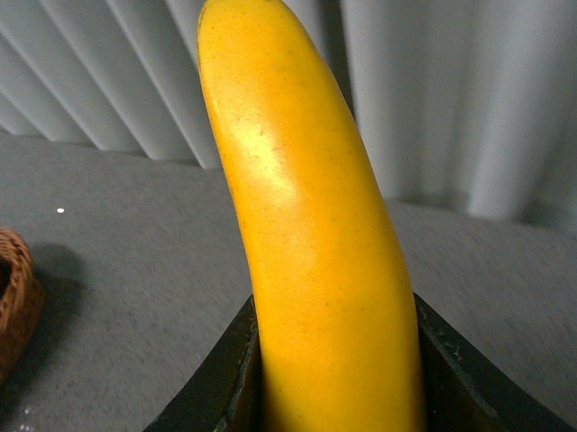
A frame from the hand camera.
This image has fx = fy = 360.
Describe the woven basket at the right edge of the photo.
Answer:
The brown woven object is at the left edge, not the right, and only part of it is in view.
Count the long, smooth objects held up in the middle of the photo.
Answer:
Just one
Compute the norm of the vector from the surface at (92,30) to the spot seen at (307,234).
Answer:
0.475 meters
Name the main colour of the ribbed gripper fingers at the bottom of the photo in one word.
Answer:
Black
